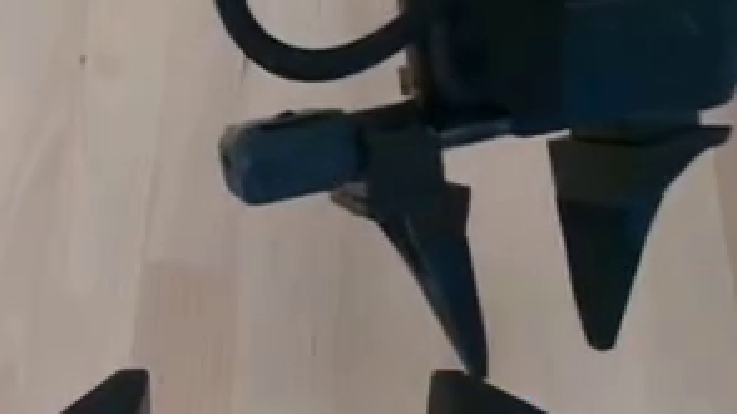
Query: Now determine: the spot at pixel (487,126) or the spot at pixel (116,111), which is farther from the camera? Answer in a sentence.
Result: Of the spot at pixel (487,126) and the spot at pixel (116,111), the one farther from the camera is the spot at pixel (116,111).
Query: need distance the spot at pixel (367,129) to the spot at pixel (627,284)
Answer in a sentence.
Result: The estimated distance from the spot at pixel (627,284) to the spot at pixel (367,129) is 11.0 cm.
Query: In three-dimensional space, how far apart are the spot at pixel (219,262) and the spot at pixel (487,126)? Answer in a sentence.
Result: The spot at pixel (219,262) and the spot at pixel (487,126) sit about 17.1 cm from each other.
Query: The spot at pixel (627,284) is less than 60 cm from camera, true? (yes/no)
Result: Yes
